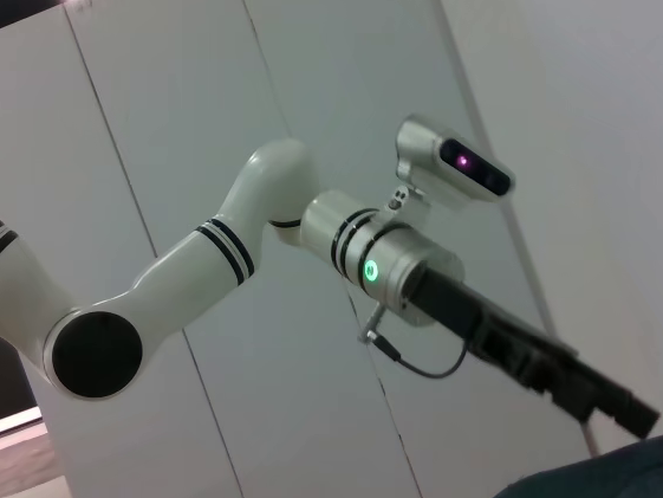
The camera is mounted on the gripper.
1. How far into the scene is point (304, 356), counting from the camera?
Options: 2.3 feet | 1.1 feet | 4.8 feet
4.8 feet
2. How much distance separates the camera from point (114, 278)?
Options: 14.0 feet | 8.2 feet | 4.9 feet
4.9 feet
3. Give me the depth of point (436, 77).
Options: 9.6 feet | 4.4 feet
4.4 feet
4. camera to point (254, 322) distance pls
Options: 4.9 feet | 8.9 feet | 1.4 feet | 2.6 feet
4.9 feet
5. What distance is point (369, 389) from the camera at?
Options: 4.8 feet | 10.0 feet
4.8 feet
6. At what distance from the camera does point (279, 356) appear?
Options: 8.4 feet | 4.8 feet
4.8 feet
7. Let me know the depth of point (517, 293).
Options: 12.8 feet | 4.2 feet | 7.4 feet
4.2 feet
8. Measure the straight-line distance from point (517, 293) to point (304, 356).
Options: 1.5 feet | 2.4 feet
1.5 feet
